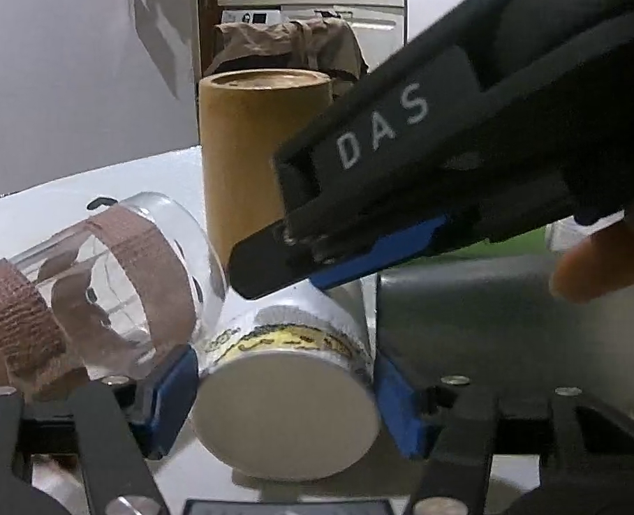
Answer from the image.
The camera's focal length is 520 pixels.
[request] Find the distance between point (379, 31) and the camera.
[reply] 2.096 m
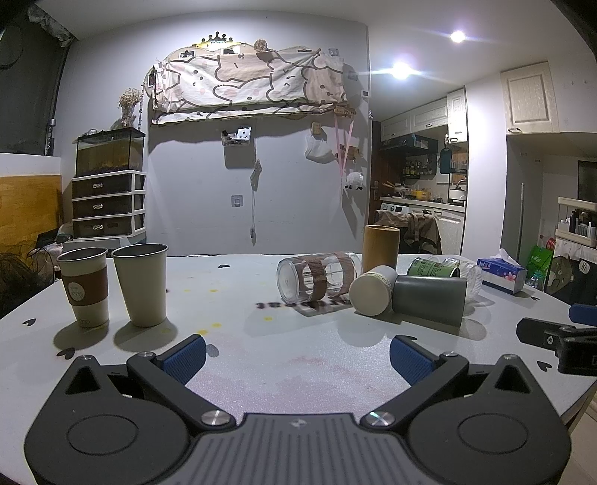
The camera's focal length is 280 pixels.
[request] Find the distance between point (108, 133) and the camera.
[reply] 0.939 m
